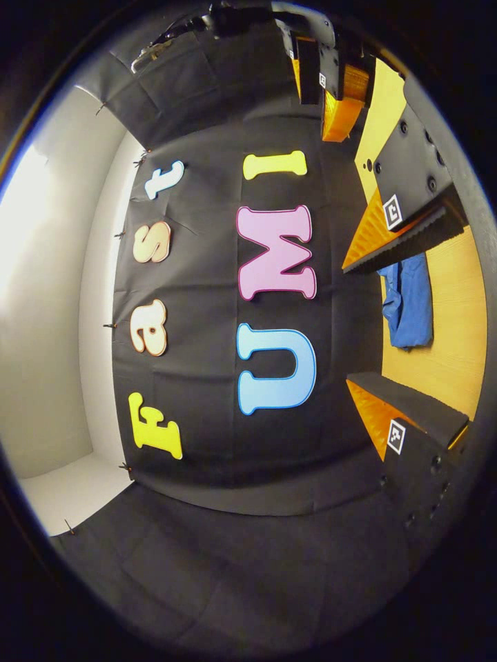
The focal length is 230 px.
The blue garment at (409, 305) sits 49.3 cm from the camera.
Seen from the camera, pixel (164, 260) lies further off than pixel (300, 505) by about 22.7 cm.
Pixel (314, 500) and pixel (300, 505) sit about 6.8 cm from each other.
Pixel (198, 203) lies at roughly 84.0 cm from the camera.
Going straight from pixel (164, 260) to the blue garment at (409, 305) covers 107.4 cm.
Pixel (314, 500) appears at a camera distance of 64.7 cm.
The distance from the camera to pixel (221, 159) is 81.5 cm.
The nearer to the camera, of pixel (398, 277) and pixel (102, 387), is pixel (398, 277).
